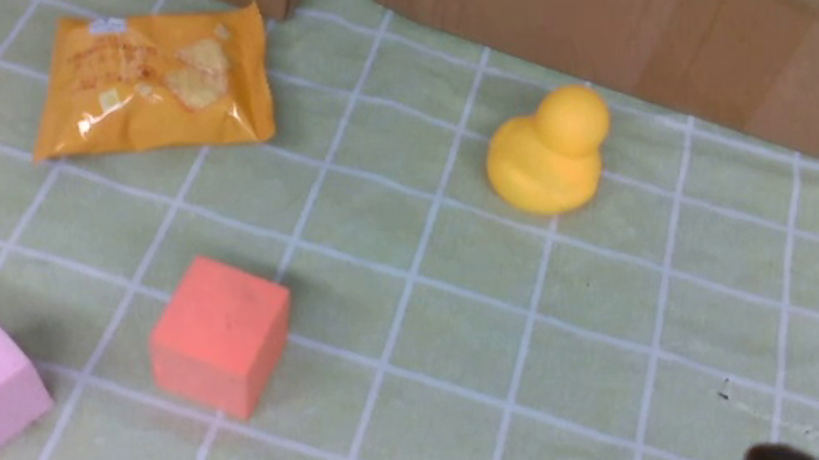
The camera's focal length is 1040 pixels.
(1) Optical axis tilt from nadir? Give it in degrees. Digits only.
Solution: 36
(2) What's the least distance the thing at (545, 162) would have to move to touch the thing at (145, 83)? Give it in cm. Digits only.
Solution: 8.7
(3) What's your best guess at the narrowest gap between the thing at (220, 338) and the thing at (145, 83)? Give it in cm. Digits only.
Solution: 7.4
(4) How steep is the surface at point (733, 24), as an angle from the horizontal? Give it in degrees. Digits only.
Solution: 87
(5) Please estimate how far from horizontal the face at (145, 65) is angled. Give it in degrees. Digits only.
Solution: 9
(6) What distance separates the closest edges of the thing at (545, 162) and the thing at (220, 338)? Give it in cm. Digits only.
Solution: 10.9
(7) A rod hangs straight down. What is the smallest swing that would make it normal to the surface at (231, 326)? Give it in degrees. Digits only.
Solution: 3
